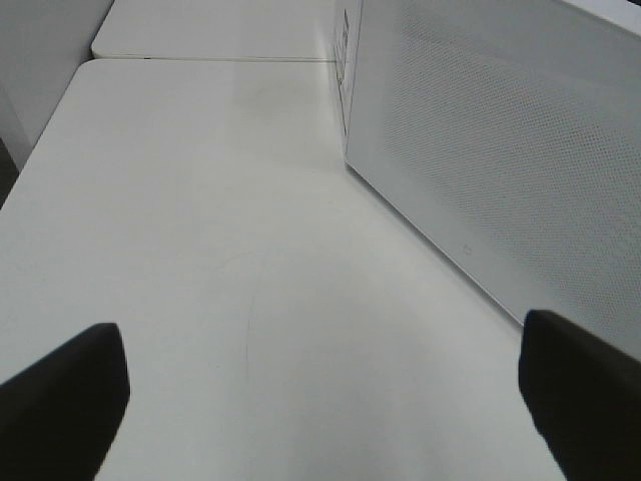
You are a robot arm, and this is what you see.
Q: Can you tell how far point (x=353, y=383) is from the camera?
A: It's 36.9 centimeters away.
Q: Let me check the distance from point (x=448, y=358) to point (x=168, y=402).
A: roughly 21.2 centimeters
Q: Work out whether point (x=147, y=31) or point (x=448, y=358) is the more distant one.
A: My answer is point (x=147, y=31).
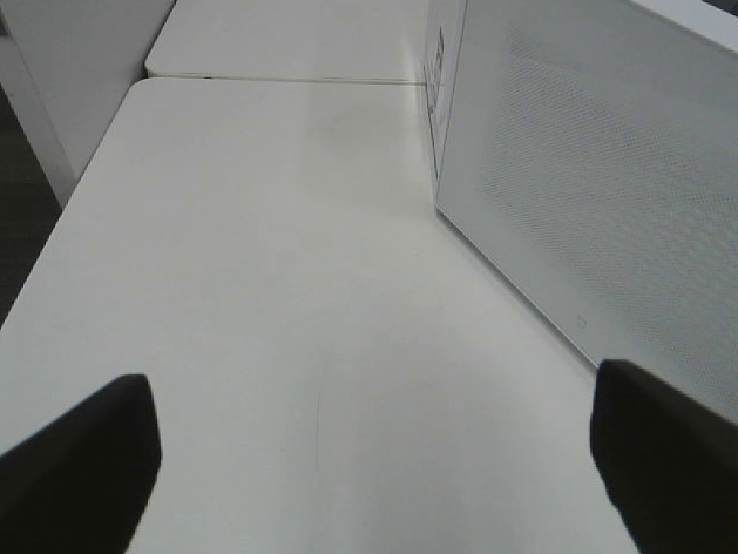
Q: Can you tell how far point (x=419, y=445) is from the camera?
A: It's 39.3 centimeters away.
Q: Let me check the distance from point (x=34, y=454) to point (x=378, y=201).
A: roughly 47.6 centimeters
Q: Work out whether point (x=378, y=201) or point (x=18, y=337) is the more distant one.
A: My answer is point (x=378, y=201).
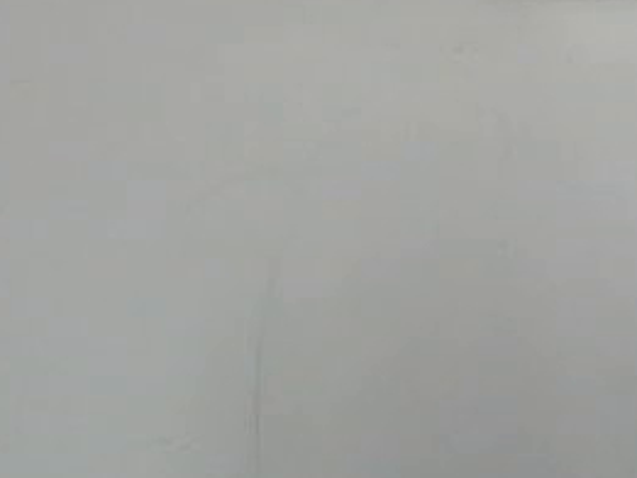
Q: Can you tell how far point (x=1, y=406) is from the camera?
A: It's 40.8 centimeters away.
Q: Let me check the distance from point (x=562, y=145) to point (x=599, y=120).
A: roughly 2.1 centimeters
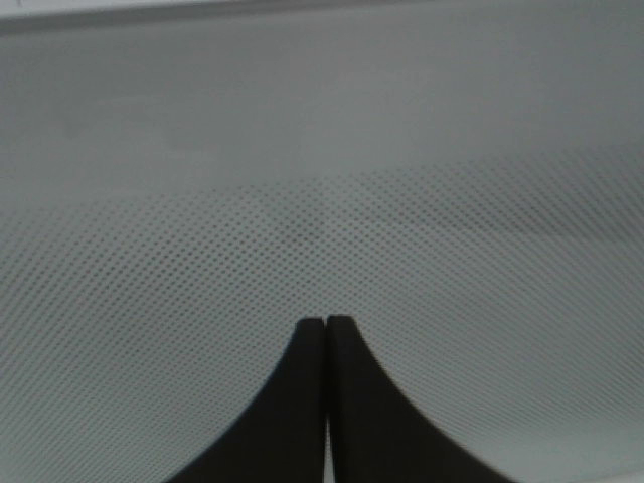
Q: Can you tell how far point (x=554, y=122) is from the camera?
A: It's 29.6 centimeters away.
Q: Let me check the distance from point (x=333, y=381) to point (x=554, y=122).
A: roughly 25.9 centimeters
